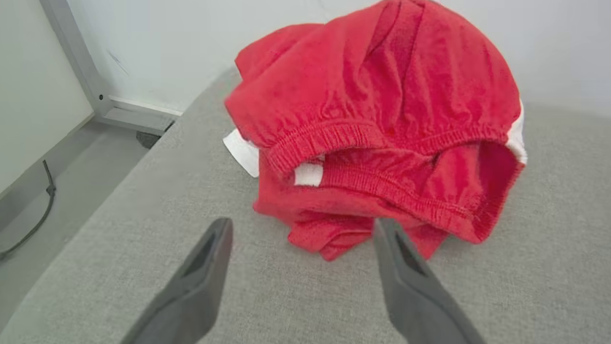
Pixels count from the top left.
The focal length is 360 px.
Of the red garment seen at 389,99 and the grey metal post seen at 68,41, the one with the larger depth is the grey metal post.
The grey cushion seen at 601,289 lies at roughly 23.0 centimetres from the camera.
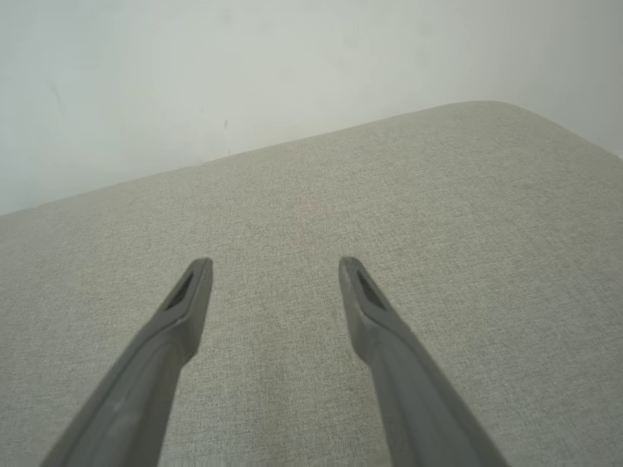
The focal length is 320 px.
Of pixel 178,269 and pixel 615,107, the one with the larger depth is pixel 615,107.
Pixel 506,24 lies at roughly 53.5 centimetres from the camera.
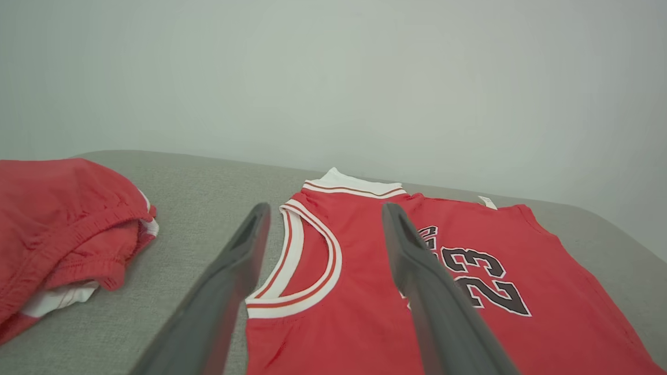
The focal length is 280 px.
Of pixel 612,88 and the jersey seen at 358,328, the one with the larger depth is pixel 612,88.
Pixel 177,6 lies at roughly 47.0 centimetres from the camera.
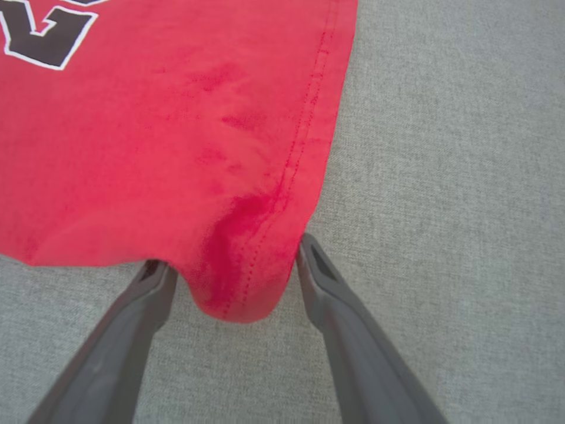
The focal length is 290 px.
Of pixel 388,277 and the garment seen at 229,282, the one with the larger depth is pixel 388,277.
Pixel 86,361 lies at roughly 5.6 centimetres from the camera.
